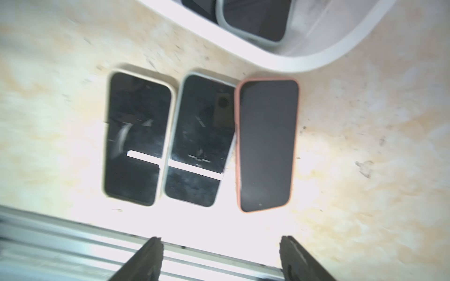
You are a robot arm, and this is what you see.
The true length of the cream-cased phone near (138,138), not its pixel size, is 151mm.
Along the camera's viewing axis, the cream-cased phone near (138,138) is 188mm out.
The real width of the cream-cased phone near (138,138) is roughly 71mm.
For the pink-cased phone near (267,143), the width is 71mm.
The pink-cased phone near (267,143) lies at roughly 191mm from the camera.
